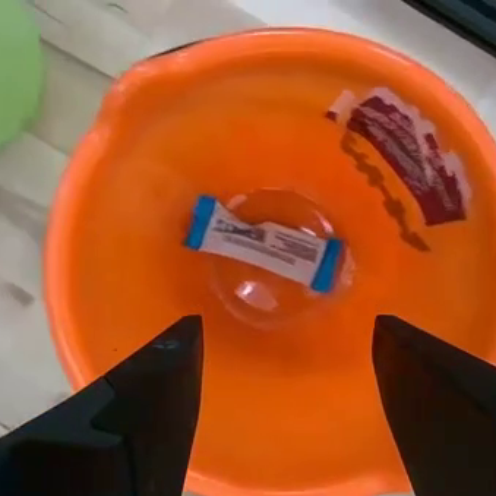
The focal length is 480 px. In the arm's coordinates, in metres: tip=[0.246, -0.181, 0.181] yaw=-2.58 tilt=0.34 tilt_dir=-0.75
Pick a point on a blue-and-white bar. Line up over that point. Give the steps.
Blue-and-white bar: pixel (268, 245)
Going straight down, the gripper lands at: (300, 285)
Offset right in the image ~ -0.019 m
Offset up in the image ~ 0.024 m
Image right, in the arm's axes = (cos(yaw), sin(yaw)) = (cos(-2.58), sin(-2.58)) = (-0.846, -0.533)
Image up, in the arm's axes = (-sin(yaw), cos(yaw)) = (0.533, -0.846)
Move = offset right * image right + offset up * image up = -0.019 * (-0.846, -0.533) + 0.024 * (0.533, -0.846) = (0.029, -0.010) m
New position = tip + move = (0.246, -0.181) + (0.029, -0.010) = (0.275, -0.191) m
Distance to move = sqrt(0.029**2 + (-0.010)**2) = 0.031 m
Lined up already (within 0.02 m)? 0.031 >= 0.02, so no
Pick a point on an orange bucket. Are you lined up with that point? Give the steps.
Orange bucket: pixel (463, 190)
Going straight down, the gripper lands at: (300, 285)
Offset right in the image ~ 0.059 m
Offset up in the image ~ 0.043 m
Image right, in the arm's axes = (cos(yaw), sin(yaw)) = (cos(-2.58), sin(-2.58)) = (-0.846, -0.533)
Image up, in the arm's axes = (-sin(yaw), cos(yaw)) = (0.533, -0.846)
Move = offset right * image right + offset up * image up = 0.059 * (-0.846, -0.533) + 0.043 * (0.533, -0.846) = (-0.027, -0.068) m
New position = tip + move = (0.246, -0.181) + (-0.027, -0.068) = (0.219, -0.249) m
Distance to move = sqrt((-0.027)**2 + (-0.068)**2) = 0.073 m
Lined up (within 0.02 m)? 0.073 >= 0.02, so no
